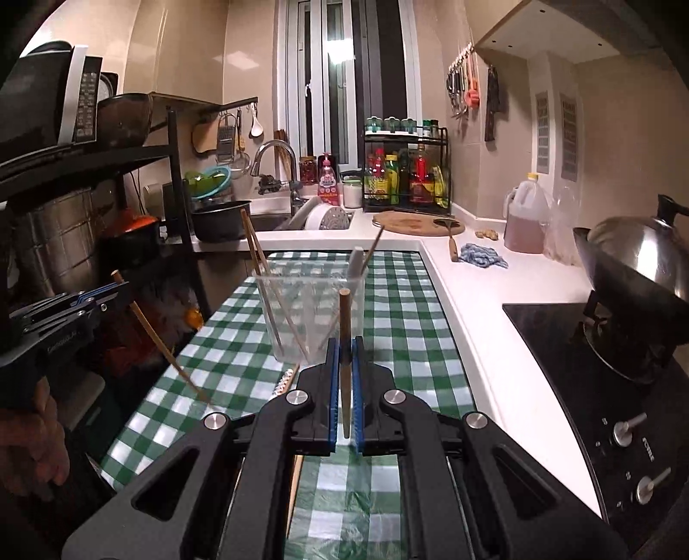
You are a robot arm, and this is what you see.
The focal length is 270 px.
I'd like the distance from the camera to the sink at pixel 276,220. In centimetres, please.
115.1 cm.

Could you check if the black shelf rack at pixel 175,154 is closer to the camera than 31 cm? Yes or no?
No.

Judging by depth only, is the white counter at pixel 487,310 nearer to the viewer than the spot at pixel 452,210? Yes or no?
Yes.

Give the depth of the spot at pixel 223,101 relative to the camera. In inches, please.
43.6 in.

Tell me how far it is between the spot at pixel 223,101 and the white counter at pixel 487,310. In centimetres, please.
156.4 cm.

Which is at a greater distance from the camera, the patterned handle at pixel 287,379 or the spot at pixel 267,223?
The spot at pixel 267,223.

